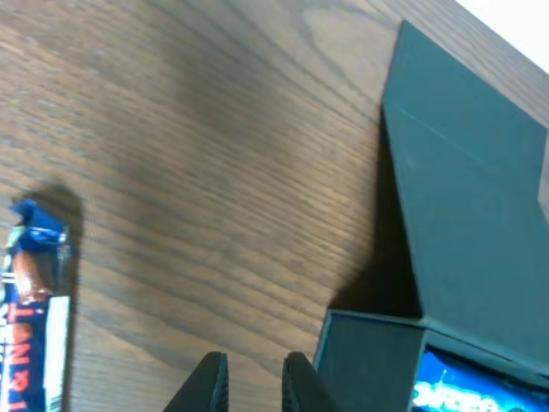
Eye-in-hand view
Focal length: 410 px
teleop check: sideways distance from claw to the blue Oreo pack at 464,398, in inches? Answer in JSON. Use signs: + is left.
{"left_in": -5.4}
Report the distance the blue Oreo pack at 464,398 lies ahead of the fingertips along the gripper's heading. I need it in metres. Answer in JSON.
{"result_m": 0.118}
